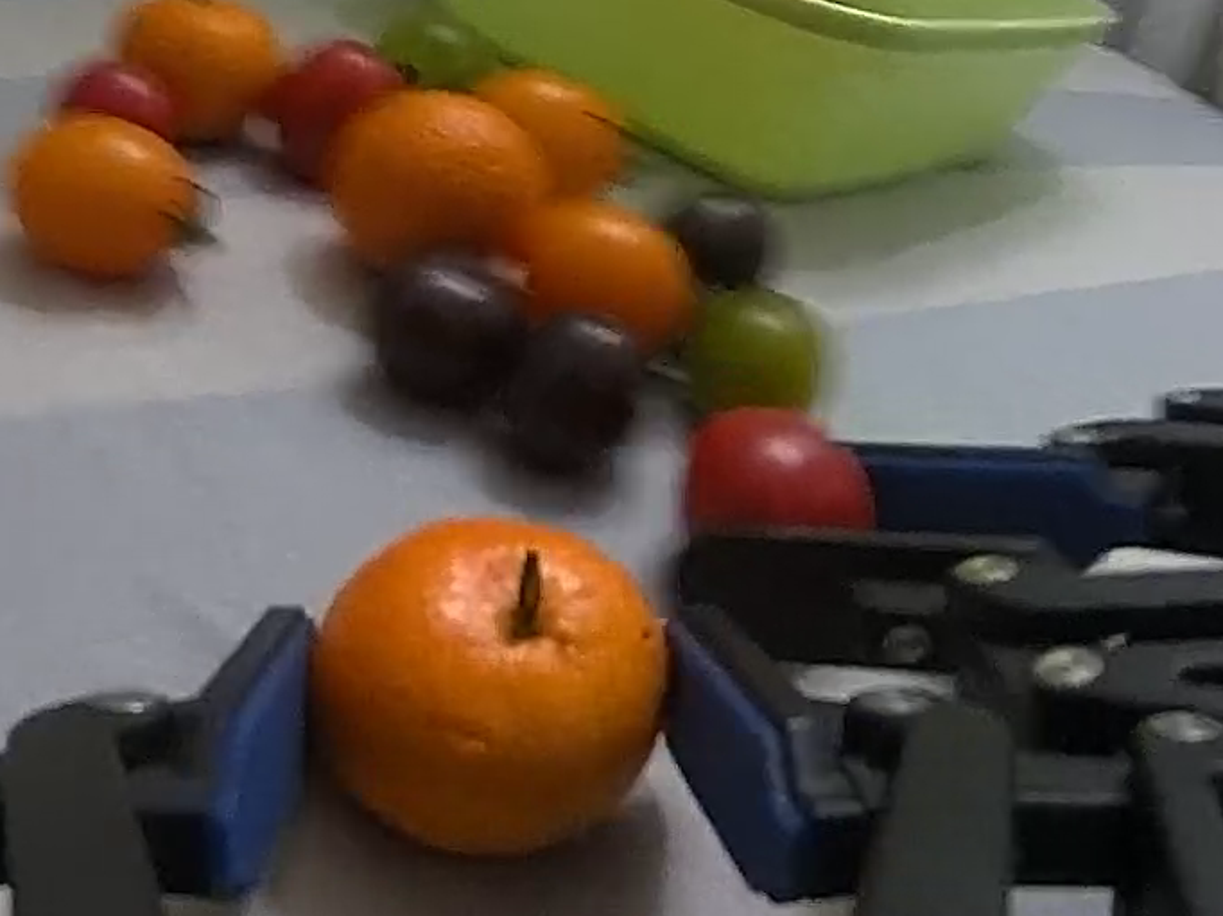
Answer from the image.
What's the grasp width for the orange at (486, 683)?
37 millimetres
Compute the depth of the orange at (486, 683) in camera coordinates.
129 millimetres
